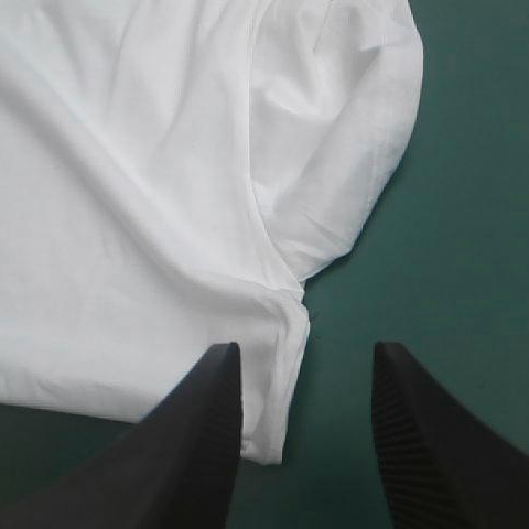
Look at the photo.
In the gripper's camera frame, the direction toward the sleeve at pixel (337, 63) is up.
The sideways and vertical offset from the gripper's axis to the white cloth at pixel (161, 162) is three inches left and zero inches up.
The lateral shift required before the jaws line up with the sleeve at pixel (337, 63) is one inch right.
